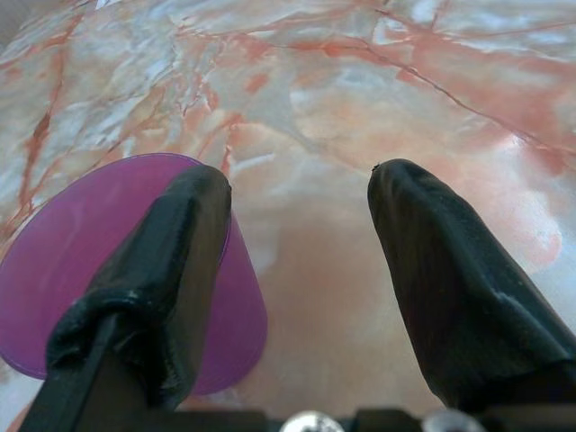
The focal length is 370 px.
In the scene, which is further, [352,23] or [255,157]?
[352,23]

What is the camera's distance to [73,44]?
0.47m

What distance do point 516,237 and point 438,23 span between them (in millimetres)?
189

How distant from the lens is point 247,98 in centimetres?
27.9

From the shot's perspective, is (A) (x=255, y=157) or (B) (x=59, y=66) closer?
(A) (x=255, y=157)

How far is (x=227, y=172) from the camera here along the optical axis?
234 millimetres

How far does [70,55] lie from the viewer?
448 mm

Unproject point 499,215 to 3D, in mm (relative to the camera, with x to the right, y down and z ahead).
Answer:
(96, 2, 165)

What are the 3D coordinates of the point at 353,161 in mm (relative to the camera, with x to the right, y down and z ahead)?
(38, -28, 210)

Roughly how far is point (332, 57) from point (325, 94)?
0.05 meters

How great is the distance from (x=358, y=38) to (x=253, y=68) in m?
0.09

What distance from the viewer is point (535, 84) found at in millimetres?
209

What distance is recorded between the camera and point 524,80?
0.702 feet

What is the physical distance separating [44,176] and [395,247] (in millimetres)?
305

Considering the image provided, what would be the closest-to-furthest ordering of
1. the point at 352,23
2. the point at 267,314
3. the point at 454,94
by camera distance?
1. the point at 267,314
2. the point at 454,94
3. the point at 352,23

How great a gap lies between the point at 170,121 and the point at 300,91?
0.11 metres

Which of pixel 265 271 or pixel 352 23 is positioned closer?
pixel 265 271

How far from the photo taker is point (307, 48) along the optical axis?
0.30 m

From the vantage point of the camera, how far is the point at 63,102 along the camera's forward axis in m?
0.37

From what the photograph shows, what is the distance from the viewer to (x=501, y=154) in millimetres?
186

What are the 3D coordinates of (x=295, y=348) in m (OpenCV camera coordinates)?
(0.003, 0.057, 0.152)

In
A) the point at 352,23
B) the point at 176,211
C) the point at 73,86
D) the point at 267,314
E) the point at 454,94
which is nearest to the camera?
the point at 176,211

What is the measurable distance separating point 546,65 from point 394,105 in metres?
0.09
